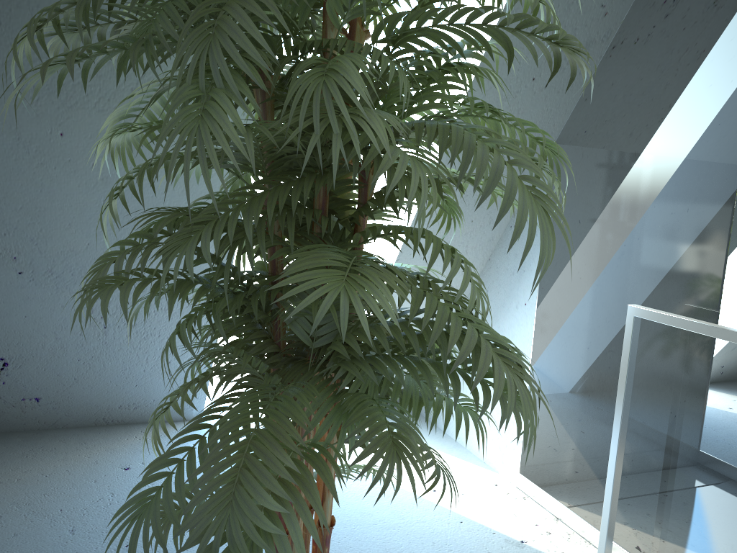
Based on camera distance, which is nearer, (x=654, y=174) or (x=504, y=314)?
(x=654, y=174)

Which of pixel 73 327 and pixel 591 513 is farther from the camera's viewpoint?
pixel 73 327

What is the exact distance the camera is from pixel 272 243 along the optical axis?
100 cm

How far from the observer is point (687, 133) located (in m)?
1.85

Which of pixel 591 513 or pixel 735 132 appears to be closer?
pixel 735 132

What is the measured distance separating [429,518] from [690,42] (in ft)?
5.73

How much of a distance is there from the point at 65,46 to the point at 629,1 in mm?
1695

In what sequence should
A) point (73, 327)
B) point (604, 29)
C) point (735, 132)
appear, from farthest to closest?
point (73, 327) → point (604, 29) → point (735, 132)

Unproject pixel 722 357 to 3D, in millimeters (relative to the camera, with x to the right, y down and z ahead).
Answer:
(961, 219, 1730)

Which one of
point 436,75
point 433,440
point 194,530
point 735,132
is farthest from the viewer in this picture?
point 433,440

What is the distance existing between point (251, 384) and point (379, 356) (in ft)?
0.92

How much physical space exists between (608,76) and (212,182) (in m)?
1.37

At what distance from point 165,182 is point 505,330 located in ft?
4.81

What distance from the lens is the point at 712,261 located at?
69.4 inches

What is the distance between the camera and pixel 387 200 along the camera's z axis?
1067 mm

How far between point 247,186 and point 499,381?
0.52 m

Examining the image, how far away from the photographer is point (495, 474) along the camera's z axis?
2683mm

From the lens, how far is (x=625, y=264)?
6.75 ft

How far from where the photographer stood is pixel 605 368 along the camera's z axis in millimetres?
2132

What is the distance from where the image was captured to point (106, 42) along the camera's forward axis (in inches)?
35.9

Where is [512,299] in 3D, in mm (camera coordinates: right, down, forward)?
(590, 93, 2624)

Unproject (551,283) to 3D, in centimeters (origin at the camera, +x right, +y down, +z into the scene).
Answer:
(69, 3, 239)

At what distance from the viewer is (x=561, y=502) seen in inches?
91.6
